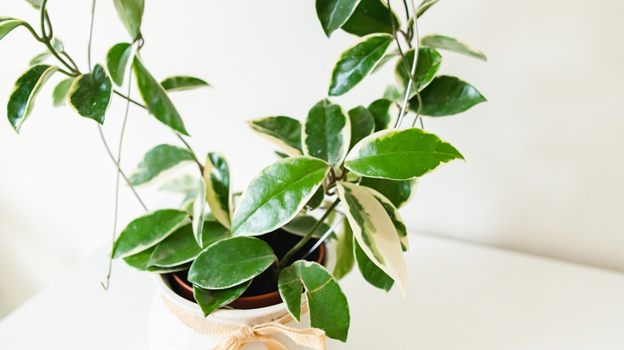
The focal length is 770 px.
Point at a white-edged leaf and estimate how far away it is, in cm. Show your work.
Position in the image: (374, 232)
Endpoints: (346, 182), (406, 293)
Apparent span = sqrt((406 - 346)**2 + (293 - 182)**2) = 126 px
Physical span ~ 8.7 cm
Distance from the camera = focal length * physical span / apparent span = 770 * 8.7 / 126 = 53.2 cm
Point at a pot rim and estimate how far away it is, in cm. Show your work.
Position in the image: (234, 312)
Endpoints: (171, 301), (333, 269)
Apparent span = sqrt((333 - 171)**2 + (301 - 269)**2) = 165 px
Physical span ~ 12.3 cm
Distance from the camera = focal length * physical span / apparent span = 770 * 12.3 / 165 = 57.4 cm
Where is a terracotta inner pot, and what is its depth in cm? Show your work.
Position in the image: (255, 290)
Endpoints: (185, 298), (324, 250)
Apparent span = sqrt((324 - 185)**2 + (298 - 250)**2) = 147 px
Physical span ~ 11.9 cm
Distance from the camera = focal length * physical span / apparent span = 770 * 11.9 / 147 = 62.3 cm
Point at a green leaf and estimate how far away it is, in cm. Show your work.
Position in the image: (399, 154)
Endpoints: (345, 161), (456, 149)
Apparent span = sqrt((456 - 345)**2 + (161 - 149)**2) = 112 px
Physical span ~ 7.3 cm
Distance from the camera = focal length * physical span / apparent span = 770 * 7.3 / 112 = 50.2 cm
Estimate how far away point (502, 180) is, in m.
0.782
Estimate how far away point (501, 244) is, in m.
0.831
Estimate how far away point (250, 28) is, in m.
0.783
